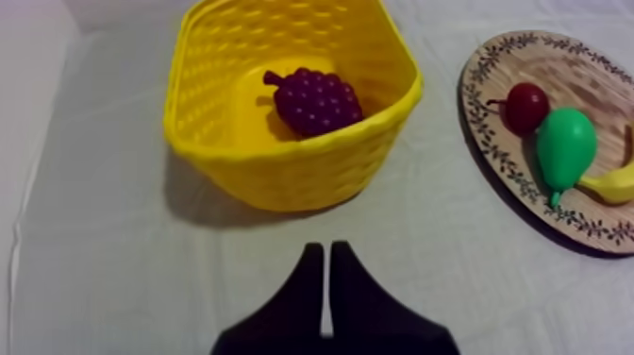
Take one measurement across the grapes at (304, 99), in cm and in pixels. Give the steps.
Physical span ≈ 7.5 cm
Opposite edges: (275, 109), (350, 84)
Span in pixels = √((350 − 275)² + (109 − 84)²) = 79 px
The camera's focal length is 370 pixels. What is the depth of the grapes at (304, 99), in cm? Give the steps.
Depth = focal length × physical span ÷ span in pixels = 370 × 7.5 ÷ 79 = 35.1 cm
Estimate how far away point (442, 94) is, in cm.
38.7
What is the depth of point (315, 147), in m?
0.23
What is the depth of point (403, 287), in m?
0.28
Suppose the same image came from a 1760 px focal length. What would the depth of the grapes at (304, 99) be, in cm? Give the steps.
Depth = focal length × physical span ÷ span in pixels = 1760 × 7.5 ÷ 79 = 167.1 cm
